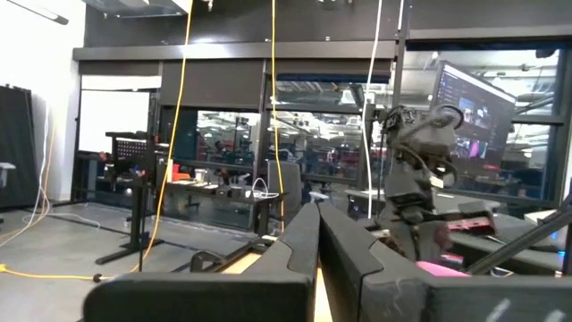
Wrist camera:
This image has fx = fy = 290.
> Pixel (231, 131) is less than 5.3 m from camera, true?
yes
> Range to pixel (208, 46)?
3.58 m
> What is the depth value of pixel (140, 199)?
2.84 m
> Is pixel (172, 248) at less than 4 m from the camera?
yes
